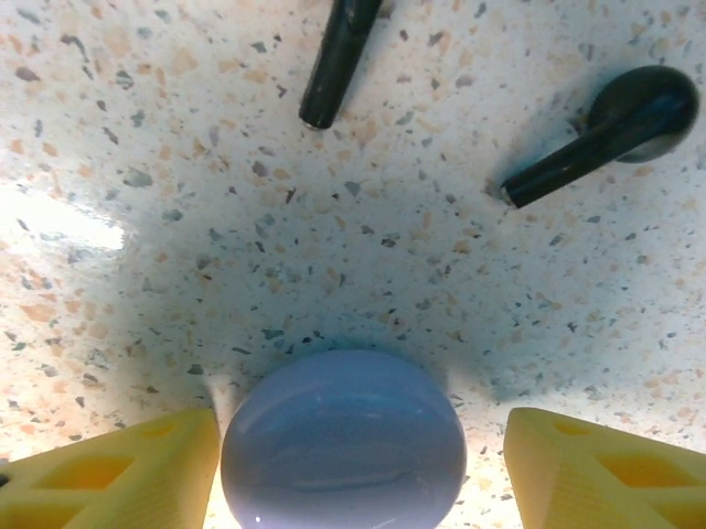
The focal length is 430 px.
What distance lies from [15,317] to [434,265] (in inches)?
3.10

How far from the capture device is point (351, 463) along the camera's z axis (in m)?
0.078

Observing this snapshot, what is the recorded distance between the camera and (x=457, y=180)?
0.078m

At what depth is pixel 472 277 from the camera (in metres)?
0.086

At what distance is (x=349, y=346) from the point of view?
0.295 ft

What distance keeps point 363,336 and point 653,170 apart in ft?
0.213

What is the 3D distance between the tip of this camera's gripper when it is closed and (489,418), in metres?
0.032

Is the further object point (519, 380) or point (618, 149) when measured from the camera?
point (519, 380)

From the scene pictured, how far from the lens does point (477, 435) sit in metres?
0.105

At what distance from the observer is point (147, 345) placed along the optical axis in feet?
0.276

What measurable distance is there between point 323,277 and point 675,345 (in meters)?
0.084

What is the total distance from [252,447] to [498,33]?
0.271ft

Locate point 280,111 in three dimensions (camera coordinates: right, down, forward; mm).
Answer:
(-12, -26, 70)

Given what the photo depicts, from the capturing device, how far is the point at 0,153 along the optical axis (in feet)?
0.222

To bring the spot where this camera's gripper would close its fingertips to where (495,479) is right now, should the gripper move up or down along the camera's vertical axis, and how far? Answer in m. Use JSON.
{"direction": "down", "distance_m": 0.020}

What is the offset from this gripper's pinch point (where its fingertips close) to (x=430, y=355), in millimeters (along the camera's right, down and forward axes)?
(15, -16, 0)

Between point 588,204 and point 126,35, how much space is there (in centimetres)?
8.4

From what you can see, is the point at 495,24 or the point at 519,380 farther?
the point at 519,380

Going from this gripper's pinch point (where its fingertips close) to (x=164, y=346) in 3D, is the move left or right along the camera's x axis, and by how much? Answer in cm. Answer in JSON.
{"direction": "left", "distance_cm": 3.9}

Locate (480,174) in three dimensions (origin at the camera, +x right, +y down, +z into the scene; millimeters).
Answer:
(23, -17, 78)

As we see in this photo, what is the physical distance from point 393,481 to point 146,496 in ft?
0.139

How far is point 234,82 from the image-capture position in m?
0.067

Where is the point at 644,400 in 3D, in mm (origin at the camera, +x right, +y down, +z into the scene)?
(72, 33, 106)

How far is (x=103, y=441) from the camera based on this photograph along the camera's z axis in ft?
0.246
